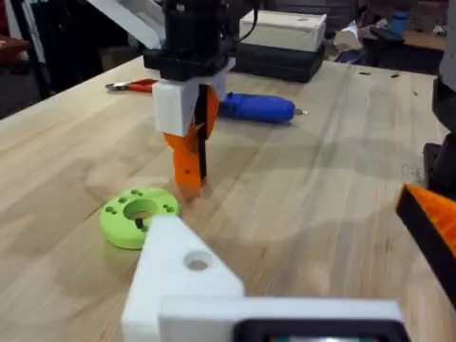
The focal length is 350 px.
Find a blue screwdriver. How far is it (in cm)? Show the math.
Location: (263, 108)
Edge pixels: (261, 121), (263, 95)
Size in the image = sqrt((263 - 261)^2 + (121 - 95)^2) = 26 px
Actual size: about 4.4 cm
Depth = focal length * actual size / size in the image = 350 * 4.4 / 26 = 59.2 cm
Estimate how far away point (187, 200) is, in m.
0.440
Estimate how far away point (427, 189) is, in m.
0.461
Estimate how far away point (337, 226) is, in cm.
40.9
